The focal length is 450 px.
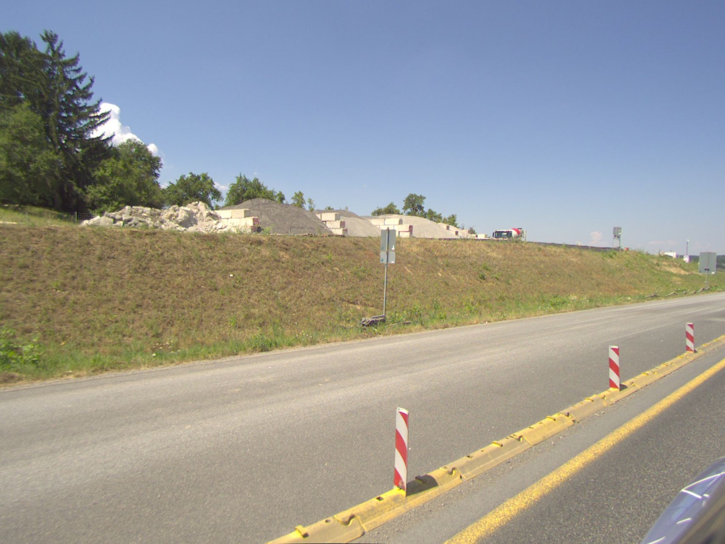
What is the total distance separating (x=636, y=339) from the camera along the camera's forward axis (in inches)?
400

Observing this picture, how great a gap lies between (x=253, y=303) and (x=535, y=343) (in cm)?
736

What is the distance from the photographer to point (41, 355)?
739cm

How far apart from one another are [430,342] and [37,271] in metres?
9.16

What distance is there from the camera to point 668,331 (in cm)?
1155

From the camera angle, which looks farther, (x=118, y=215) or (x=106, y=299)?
(x=118, y=215)

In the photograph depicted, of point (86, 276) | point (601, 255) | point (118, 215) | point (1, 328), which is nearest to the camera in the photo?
point (1, 328)

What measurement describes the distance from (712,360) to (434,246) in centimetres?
1590

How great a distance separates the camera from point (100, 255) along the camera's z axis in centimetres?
1142

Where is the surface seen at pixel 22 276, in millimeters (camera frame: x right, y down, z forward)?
(-7737, 97, 9774)

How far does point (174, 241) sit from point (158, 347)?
5740 mm

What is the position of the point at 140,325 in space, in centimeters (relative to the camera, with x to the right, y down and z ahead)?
(-503, 116, 990)

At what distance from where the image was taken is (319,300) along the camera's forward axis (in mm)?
14156

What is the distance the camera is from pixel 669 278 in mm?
43366

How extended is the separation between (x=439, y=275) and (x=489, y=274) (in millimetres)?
4107

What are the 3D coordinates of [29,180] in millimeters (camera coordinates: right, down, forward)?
(-35135, -9302, 45233)

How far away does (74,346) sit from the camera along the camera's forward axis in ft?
27.9

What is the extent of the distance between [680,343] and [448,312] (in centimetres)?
797

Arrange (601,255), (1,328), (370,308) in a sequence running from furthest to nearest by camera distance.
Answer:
1. (601,255)
2. (370,308)
3. (1,328)

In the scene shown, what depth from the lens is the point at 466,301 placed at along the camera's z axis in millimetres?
18305

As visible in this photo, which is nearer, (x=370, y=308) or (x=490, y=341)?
(x=490, y=341)

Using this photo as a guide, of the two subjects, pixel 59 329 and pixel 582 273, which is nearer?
pixel 59 329

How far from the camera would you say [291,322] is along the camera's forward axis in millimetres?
12482
